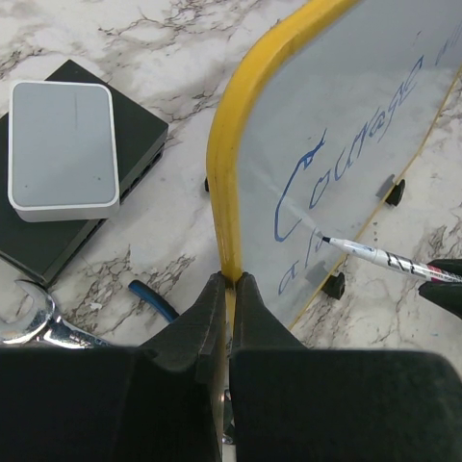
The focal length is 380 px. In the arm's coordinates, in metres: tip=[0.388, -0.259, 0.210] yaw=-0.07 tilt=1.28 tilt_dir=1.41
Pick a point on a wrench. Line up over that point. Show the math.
Wrench: at (41, 324)
Going straight down, the gripper lands at: (234, 283)
Gap right in the image ≈ -0.105 m
Gap up in the image ≈ 0.007 m (as if seen from straight overhead; perspective puts the point's pixel below the landing spot)
Image right, in the arm's axes = (cos(yaw), sin(yaw)) = (cos(-0.07), sin(-0.07)) = (0.998, -0.070)
Image up, in the arm's axes = (-sin(yaw), cos(yaw)) = (0.070, 0.998)
Move = gap right × image right + gap up × image up = -0.105 × (0.998, -0.070) + 0.007 × (0.070, 0.998) = (-0.104, 0.014) m
New position = tip + move = (0.388, -0.259) + (-0.104, 0.014) = (0.284, -0.245) m
Length of the move = √((-0.104)² + 0.014²) = 0.105 m
Already lined up (within 0.02 m)? 0.105 ≥ 0.02, so no
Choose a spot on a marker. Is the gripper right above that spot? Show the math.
Marker: at (379, 257)
Going straight down, the gripper lands at: (234, 283)
Gap right in the image ≈ 0.103 m
Gap up in the image ≈ 0.036 m
Image right, in the arm's axes = (cos(yaw), sin(yaw)) = (cos(-0.07), sin(-0.07)) = (0.998, -0.070)
Image up, in the arm's axes = (-sin(yaw), cos(yaw)) = (0.070, 0.998)
Move = gap right × image right + gap up × image up = 0.103 × (0.998, -0.070) + 0.036 × (0.070, 0.998) = (0.105, 0.029) m
New position = tip + move = (0.388, -0.259) + (0.105, 0.029) = (0.493, -0.230) m
Length of the move = √(0.105² + 0.029²) = 0.109 m
Lined up (within 0.02 m)? 0.109 ≥ 0.02, so no
